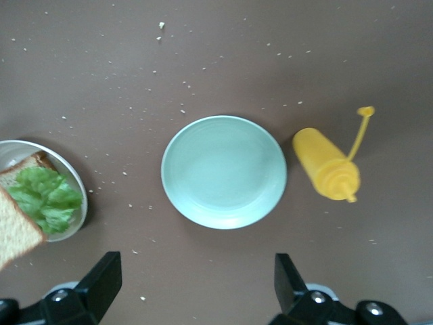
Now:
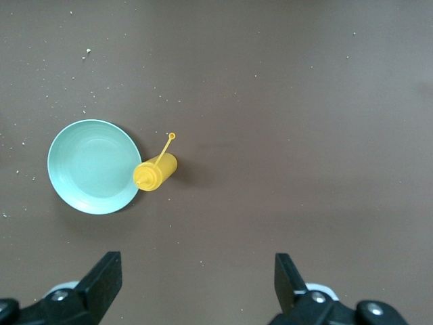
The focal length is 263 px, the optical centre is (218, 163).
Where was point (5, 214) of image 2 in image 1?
[134, 251]
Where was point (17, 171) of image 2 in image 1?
[130, 205]
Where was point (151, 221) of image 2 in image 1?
[302, 214]
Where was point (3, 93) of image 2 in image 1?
[79, 123]
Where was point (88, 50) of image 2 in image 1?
[161, 24]
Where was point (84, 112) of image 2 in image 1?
[182, 111]
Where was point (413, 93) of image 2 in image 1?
out of view
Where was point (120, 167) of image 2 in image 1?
[250, 164]
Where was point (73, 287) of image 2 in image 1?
on the gripper
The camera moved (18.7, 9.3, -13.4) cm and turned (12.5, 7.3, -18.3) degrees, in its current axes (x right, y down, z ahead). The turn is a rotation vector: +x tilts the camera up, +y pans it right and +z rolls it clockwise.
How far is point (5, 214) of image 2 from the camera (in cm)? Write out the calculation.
In image 1: (134, 251)
Lens distortion: small
Without the rotation = (134, 251) rotated by (-12.5, -7.3, 18.3) degrees = (48, 285)
Disparity in y = 285 - 214 = 71 px
Pixels from centre = 285 - 163 = 122 px
Depth = (focal length × move down - pixels from centre × move ahead) / disparity = (263 × 9.3 - 122 × (-13.4)) / 71 = (2445.9 - (-1634.8)) / 71 = 4080.7 / 71 = 57.5 cm
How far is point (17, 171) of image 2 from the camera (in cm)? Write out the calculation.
In image 1: (130, 205)
Lens distortion: small
Without the rotation = (130, 205) rotated by (-12.5, -7.3, 18.3) degrees = (66, 231)
Disparity in y = 231 - 171 = 60 px
Pixels from centre = 231 - 163 = 68 px
Depth = (focal length × move down - pixels from centre × move ahead) / disparity = (263 × 9.3 - 68 × (-13.4)) / 60 = (2445.9 - (-911.2)) / 60 = 3357.1 / 60 = 56.0 cm
